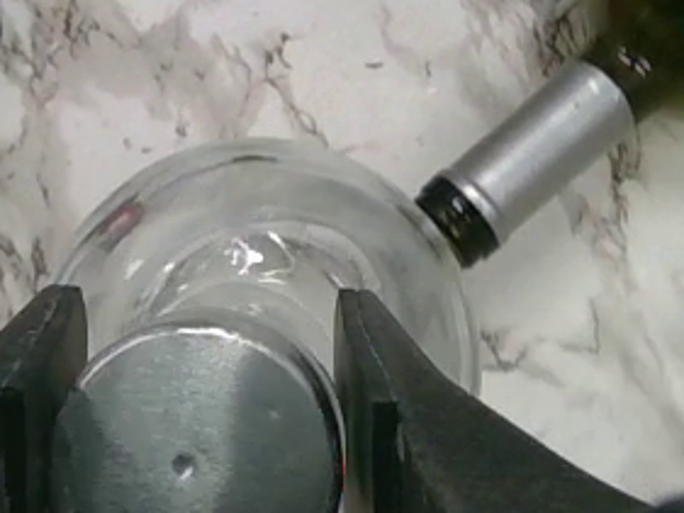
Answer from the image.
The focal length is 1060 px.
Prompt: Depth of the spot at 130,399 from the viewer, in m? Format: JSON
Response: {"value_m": 0.113}

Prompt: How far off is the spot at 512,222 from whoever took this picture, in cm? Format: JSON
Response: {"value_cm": 31.5}

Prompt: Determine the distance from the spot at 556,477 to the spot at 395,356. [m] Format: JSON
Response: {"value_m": 0.033}

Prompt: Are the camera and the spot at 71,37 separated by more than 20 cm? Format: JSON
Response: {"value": true}

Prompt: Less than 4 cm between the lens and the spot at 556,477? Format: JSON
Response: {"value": false}

